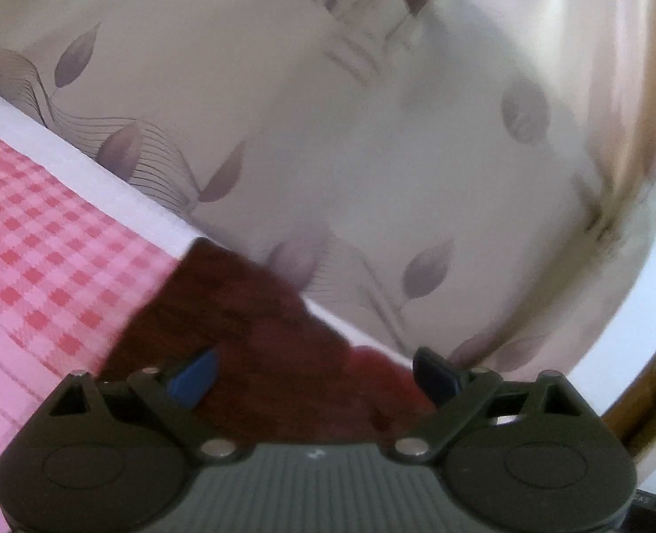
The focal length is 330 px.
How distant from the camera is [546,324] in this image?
448 mm

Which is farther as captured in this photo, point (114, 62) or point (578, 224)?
point (578, 224)

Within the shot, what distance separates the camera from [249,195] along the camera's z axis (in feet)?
1.25

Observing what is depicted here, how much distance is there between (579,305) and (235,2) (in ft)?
2.19

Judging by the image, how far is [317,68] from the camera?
0.32 m

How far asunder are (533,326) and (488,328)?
0.277ft

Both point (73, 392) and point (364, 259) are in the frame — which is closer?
point (73, 392)

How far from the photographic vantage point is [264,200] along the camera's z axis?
38.6cm

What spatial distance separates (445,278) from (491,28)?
364mm

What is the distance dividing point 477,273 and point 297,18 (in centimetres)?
41.6

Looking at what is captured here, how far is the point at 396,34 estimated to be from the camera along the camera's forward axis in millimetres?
310

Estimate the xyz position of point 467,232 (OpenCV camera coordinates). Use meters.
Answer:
(0.192, -0.047, 0.423)

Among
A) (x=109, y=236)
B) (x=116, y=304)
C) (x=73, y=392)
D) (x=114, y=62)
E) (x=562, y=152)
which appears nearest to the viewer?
(x=73, y=392)

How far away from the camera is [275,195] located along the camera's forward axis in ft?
1.26

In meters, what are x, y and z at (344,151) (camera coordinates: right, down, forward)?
(0.020, -0.135, 0.371)

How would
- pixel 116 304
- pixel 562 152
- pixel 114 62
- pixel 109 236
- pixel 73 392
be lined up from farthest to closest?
pixel 562 152
pixel 114 62
pixel 109 236
pixel 116 304
pixel 73 392

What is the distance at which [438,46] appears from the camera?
1.049 feet

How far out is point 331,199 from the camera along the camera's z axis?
39.5 cm

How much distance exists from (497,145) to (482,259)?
16.3 centimetres

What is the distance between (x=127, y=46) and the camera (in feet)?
0.95

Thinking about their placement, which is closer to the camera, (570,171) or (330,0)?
(330,0)

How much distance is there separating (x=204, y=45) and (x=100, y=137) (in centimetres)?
18.6

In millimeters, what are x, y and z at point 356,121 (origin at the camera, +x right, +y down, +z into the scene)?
(35, -169, 356)
